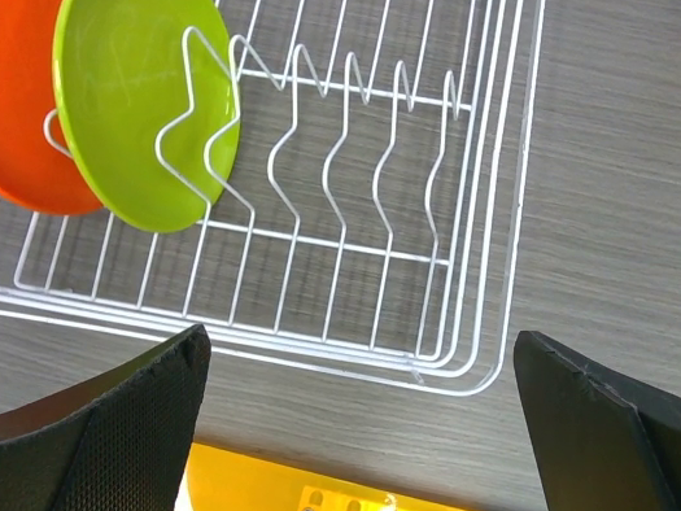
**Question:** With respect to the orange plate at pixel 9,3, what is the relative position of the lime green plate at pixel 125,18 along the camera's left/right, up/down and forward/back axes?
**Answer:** 58mm to the right, 9mm down and 2mm back

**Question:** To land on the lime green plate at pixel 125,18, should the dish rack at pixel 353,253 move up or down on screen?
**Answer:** up

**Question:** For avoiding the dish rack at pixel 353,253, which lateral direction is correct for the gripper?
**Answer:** right

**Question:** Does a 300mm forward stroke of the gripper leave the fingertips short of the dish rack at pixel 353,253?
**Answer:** no

